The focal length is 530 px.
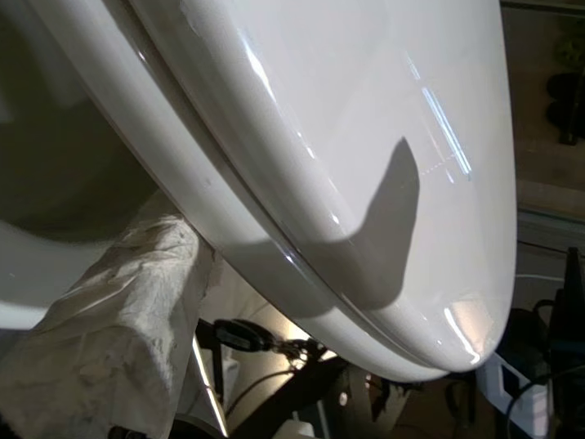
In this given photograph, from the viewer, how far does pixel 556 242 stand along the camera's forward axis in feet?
3.664

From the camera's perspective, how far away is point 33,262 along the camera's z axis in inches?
10.34

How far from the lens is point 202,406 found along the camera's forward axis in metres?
0.723

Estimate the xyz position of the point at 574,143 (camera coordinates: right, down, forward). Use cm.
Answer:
(80.6, -21.8, 142.2)

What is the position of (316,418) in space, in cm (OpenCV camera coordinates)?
(2.3, 17.7, 48.3)

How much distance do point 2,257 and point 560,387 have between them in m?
0.528

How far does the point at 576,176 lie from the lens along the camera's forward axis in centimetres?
143.7

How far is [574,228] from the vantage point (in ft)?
3.479

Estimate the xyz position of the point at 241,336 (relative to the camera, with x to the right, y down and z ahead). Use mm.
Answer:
(-50, 121, 576)

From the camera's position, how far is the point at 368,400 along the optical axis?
567mm

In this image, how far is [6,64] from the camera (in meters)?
0.346

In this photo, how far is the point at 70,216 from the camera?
309 millimetres

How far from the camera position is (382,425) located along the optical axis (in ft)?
1.929
